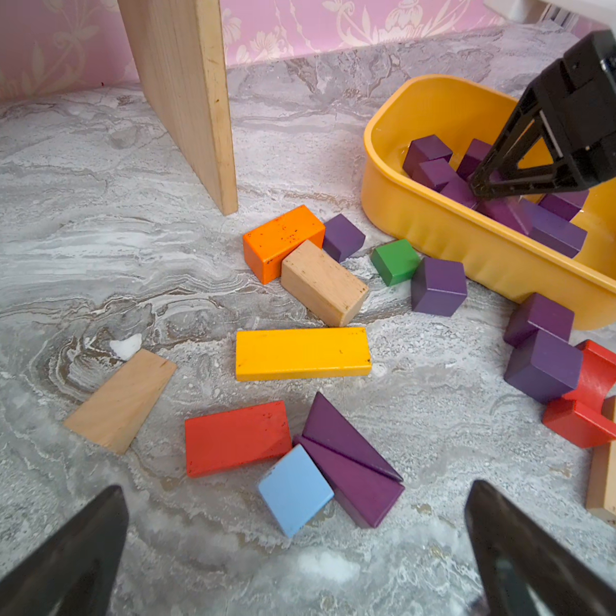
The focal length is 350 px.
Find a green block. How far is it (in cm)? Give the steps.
Pixel: (396, 260)
Edge pixels: (386, 244), (408, 280)
Size in the image = sqrt((408 - 386)^2 + (280 - 244)^2) = 42 px
True size ≈ 3.3 cm
Depth = focal length * true size / size in the image = 350 * 3.3 / 42 = 27.5 cm
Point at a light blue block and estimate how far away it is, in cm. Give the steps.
Pixel: (296, 493)
Edge pixels: (269, 508), (320, 473)
Size in the image = sqrt((320 - 269)^2 + (508 - 473)^2) = 62 px
True size ≈ 3.0 cm
Depth = focal length * true size / size in the image = 350 * 3.0 / 62 = 16.9 cm
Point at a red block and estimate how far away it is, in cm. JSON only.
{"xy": [580, 424], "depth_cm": 21.4}
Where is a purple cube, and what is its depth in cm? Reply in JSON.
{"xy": [440, 276], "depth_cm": 25.3}
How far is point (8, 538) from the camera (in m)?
0.18
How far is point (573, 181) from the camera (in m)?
0.20
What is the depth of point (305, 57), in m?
0.46
